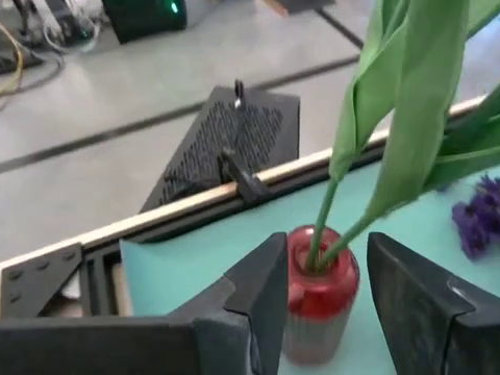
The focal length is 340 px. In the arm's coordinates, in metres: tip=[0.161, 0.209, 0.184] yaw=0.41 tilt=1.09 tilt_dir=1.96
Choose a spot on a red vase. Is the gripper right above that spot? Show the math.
Red vase: pixel (322, 292)
Where the gripper would land: below the image
Error right in the image ≈ 0.002 m
Error up in the image ≈ 0.013 m
Image right, in the arm's axes = (cos(yaw), sin(yaw)) = (cos(0.41), sin(0.41)) = (0.917, 0.399)
Image up, in the arm's axes = (-sin(yaw), cos(yaw)) = (-0.399, 0.917)
Move = error right × image right + error up × image up = 0.002 × (0.917, 0.399) + 0.013 × (-0.399, 0.917) = (-0.003, 0.013) m
Goal = tip + move = (0.161, 0.209) + (-0.003, 0.013) = (0.158, 0.222) m
Distance to move = √((-0.003)² + 0.013²) = 0.013 m
Lined up (within 0.02 m)? 0.013 < 0.02, so yes
